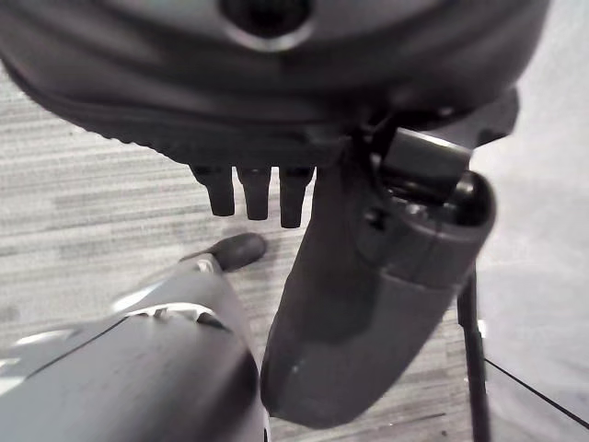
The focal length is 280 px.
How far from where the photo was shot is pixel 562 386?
0.493 m

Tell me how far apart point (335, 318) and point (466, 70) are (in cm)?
5.6

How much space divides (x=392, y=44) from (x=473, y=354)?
2.858 ft

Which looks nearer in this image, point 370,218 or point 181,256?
point 370,218

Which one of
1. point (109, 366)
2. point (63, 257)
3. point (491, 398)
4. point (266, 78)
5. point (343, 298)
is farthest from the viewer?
point (491, 398)

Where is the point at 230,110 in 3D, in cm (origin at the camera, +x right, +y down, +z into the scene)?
(-1.1, -2.1, 4.8)

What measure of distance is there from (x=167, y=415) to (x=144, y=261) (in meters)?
0.606

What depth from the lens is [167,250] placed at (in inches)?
24.78

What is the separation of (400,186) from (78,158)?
0.749 meters

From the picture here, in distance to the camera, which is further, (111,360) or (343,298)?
(111,360)

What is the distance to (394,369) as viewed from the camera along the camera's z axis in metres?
0.079

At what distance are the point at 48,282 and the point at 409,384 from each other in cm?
88.1

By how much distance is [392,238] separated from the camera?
51 mm

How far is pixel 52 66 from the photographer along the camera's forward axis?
42mm

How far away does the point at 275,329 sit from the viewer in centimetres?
9.9

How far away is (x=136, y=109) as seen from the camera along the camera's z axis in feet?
0.154

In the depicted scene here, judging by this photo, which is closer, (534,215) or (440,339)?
(534,215)

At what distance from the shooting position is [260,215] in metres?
0.188

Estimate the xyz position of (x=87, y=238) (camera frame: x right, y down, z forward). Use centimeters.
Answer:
(-45.3, 1.6, 61.0)

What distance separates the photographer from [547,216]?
0.487 m

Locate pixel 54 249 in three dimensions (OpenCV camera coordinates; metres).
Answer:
(-0.521, 0.040, 0.603)

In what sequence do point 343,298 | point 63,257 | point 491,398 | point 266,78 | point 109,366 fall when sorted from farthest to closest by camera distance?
point 491,398, point 63,257, point 109,366, point 343,298, point 266,78

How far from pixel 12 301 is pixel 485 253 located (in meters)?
1.074
